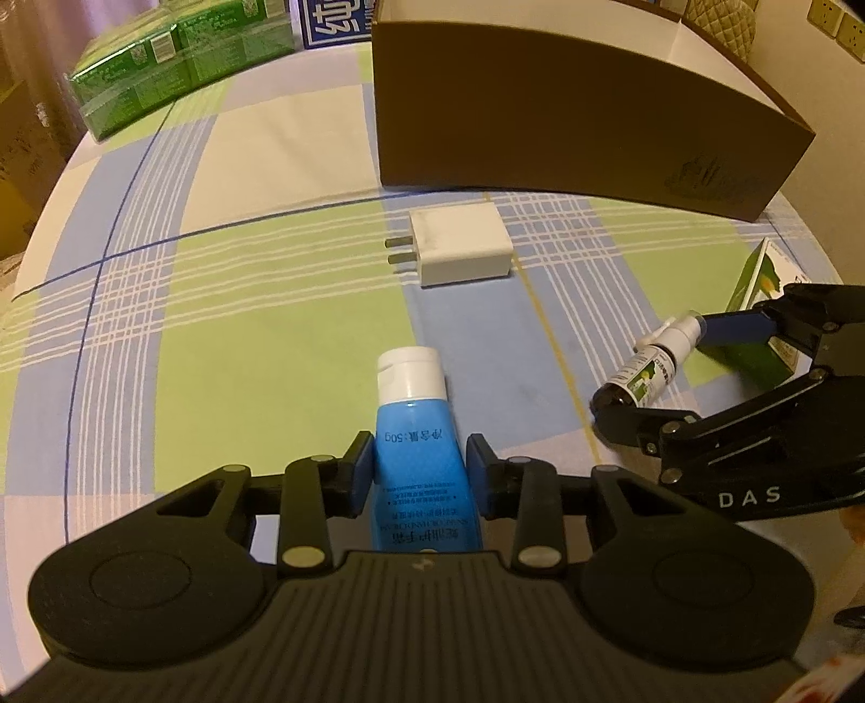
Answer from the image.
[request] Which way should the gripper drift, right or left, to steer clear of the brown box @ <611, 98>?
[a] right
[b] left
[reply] [b]
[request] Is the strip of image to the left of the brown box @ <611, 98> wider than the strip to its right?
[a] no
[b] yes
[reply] [b]
